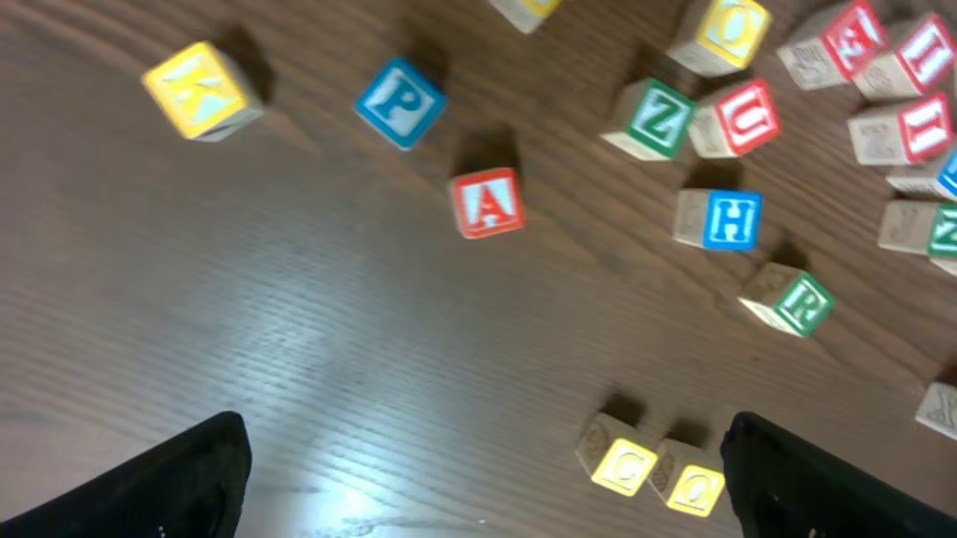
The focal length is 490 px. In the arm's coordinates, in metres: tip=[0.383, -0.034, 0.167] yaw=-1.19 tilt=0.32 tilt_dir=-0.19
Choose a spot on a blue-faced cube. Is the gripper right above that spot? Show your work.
Blue-faced cube: pixel (399, 105)
Spot straight below the gripper: (424, 271)
Gap right in the picture ~ -0.011 m
Gap up in the picture ~ 0.082 m
Picture right, in the arm's axes = (cos(yaw), sin(yaw)) = (cos(-1.19), sin(-1.19)) = (0.372, -0.928)
Picture up, in the arm's axes = (-sin(yaw), cos(yaw)) = (0.928, 0.372)
Move = gap right * picture right + gap up * picture up = -0.011 * (0.372, -0.928) + 0.082 * (0.928, 0.372) = (0.072, 0.041) m
Goal = tip + move = (0.383, -0.034) + (0.072, 0.041) = (0.455, 0.007) m
Length of the move = sqrt(0.072**2 + 0.041**2) = 0.083 m
Lined up (within 0.02 m)? 0.083 >= 0.02, so no
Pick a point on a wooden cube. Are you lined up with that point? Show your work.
Wooden cube: pixel (619, 462)
Spot straight below the gripper: (424, 271)
Gap right in the picture ~ 0.106 m
Gap up in the picture ~ -0.107 m
Picture right, in the arm's axes = (cos(yaw), sin(yaw)) = (cos(-1.19), sin(-1.19)) = (0.372, -0.928)
Picture up, in the arm's axes = (-sin(yaw), cos(yaw)) = (0.928, 0.372)
Move = gap right * picture right + gap up * picture up = 0.106 * (0.372, -0.928) + (-0.107) * (0.928, 0.372) = (-0.060, -0.138) m
Goal = tip + move = (0.383, -0.034) + (-0.060, -0.138) = (0.323, -0.172) m
Length of the move = sqrt((-0.060)**2 + (-0.138)**2) = 0.150 m
Lined up (within 0.02 m)? 0.150 >= 0.02, so no
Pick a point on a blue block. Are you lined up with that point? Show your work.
Blue block: pixel (733, 223)
Spot straight below the gripper: (424, 271)
Gap right in the picture ~ 0.160 m
Gap up in the picture ~ 0.029 m
Picture right, in the arm's axes = (cos(yaw), sin(yaw)) = (cos(-1.19), sin(-1.19)) = (0.372, -0.928)
Picture up, in the arm's axes = (-sin(yaw), cos(yaw)) = (0.928, 0.372)
Move = gap right * picture right + gap up * picture up = 0.160 * (0.372, -0.928) + 0.029 * (0.928, 0.372) = (0.086, -0.138) m
Goal = tip + move = (0.383, -0.034) + (0.086, -0.138) = (0.469, -0.172) m
Length of the move = sqrt(0.086**2 + (-0.138)**2) = 0.163 m
Lined up (within 0.02 m)? 0.163 >= 0.02, so no
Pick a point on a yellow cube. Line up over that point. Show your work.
Yellow cube: pixel (198, 84)
Spot straight below the gripper: (424, 271)
Gap right in the picture ~ -0.096 m
Gap up in the picture ~ 0.089 m
Picture right, in the arm's axes = (cos(yaw), sin(yaw)) = (cos(-1.19), sin(-1.19)) = (0.372, -0.928)
Picture up, in the arm's axes = (-sin(yaw), cos(yaw)) = (0.928, 0.372)
Move = gap right * picture right + gap up * picture up = -0.096 * (0.372, -0.928) + 0.089 * (0.928, 0.372) = (0.047, 0.122) m
Goal = tip + move = (0.383, -0.034) + (0.047, 0.122) = (0.430, 0.088) m
Length of the move = sqrt(0.047**2 + 0.122**2) = 0.131 m
Already lined up (within 0.02 m)? 0.131 >= 0.02, so no
